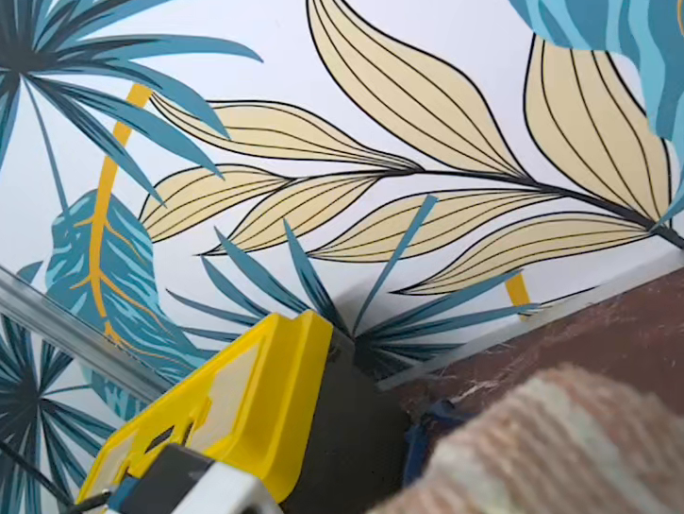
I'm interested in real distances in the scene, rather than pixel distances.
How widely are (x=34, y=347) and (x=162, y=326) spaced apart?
171 mm

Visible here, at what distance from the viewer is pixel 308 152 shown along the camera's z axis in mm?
574

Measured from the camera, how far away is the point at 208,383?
0.592m

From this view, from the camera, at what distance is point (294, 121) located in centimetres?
55.7

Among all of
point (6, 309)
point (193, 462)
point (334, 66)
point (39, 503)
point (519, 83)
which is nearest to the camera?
point (193, 462)

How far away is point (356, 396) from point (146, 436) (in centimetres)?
22.5

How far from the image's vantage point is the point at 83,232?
0.735 m

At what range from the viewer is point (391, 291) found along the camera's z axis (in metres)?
0.653

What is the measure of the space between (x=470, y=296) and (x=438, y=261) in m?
0.050

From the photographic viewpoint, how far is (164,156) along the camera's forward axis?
0.627m

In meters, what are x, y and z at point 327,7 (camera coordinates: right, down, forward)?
(-0.008, -0.169, 0.486)

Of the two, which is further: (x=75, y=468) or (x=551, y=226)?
(x=75, y=468)

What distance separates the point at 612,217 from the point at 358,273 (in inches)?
9.84

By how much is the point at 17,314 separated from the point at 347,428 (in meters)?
0.502

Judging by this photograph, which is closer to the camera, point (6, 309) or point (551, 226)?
point (551, 226)

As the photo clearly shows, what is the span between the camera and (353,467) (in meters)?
0.523

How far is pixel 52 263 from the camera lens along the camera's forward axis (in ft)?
2.593

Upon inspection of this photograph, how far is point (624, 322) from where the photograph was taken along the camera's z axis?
495 millimetres

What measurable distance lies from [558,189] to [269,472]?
0.312 meters

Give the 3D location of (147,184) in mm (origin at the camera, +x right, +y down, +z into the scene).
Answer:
(-190, -64, 658)

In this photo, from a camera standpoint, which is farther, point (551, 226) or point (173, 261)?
point (173, 261)

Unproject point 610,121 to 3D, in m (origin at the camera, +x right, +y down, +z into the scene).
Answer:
(0.204, -0.094, 0.472)

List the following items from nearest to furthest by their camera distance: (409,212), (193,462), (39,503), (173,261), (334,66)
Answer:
(193,462), (334,66), (409,212), (173,261), (39,503)
